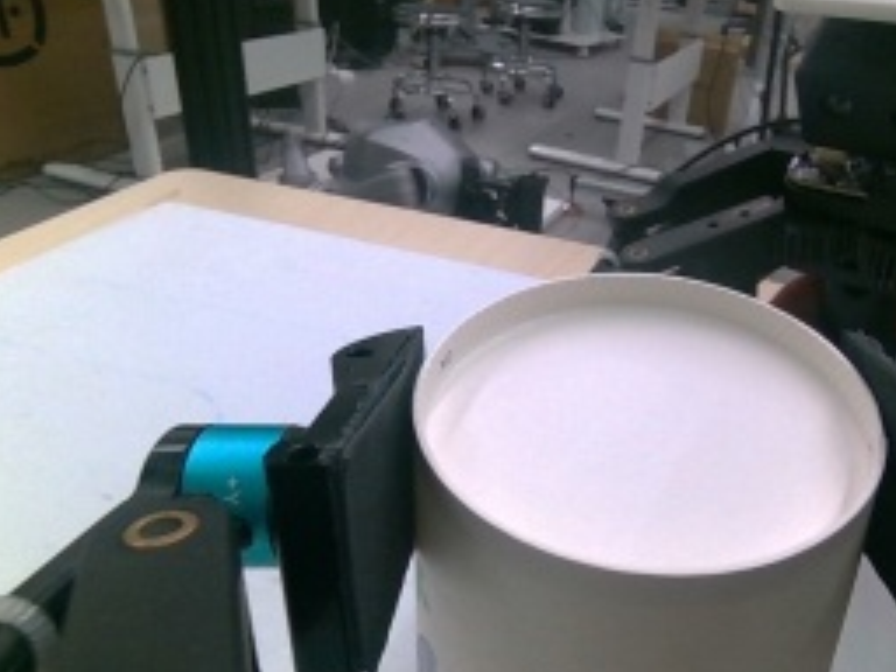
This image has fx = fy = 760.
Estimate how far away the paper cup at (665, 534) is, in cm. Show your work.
Real span: about 4.9 cm
Edges: (419, 537), (860, 533)
Apparent span = sqrt((860 - 419)^2 + (537 - 533)^2) = 441 px
Depth = focal length * real span / apparent span = 760 * 4.9 / 441 = 8.4 cm
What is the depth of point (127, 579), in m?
0.061
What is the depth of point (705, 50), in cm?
309.4
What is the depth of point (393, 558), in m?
0.087
